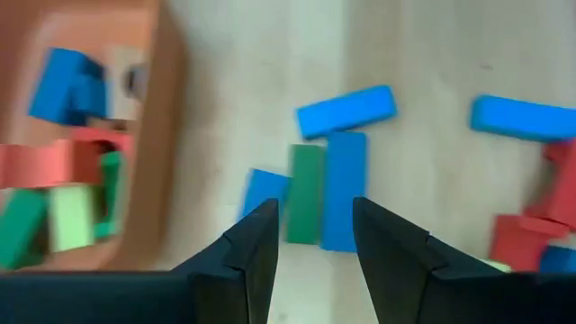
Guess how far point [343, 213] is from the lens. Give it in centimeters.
Roughly 21.9 cm.
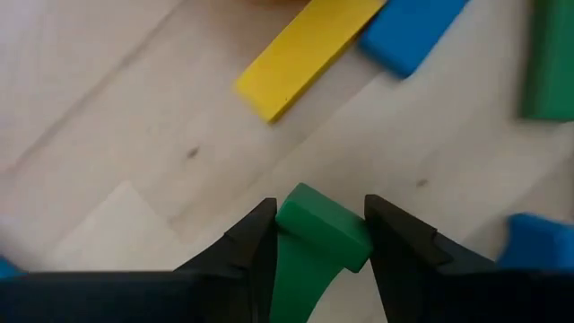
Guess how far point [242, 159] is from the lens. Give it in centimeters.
Roughly 14.9 cm.
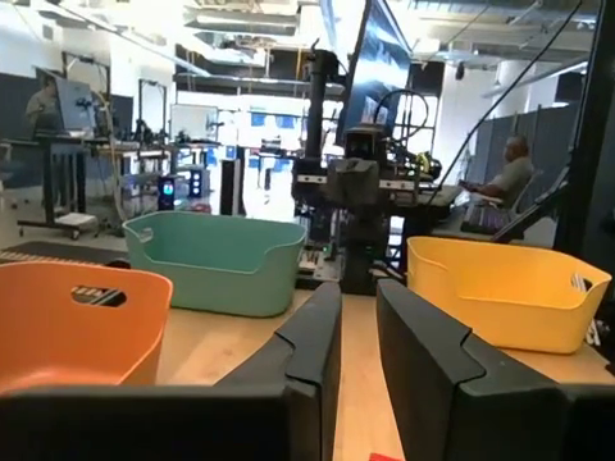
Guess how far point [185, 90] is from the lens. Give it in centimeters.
Roughly 523.4 cm.
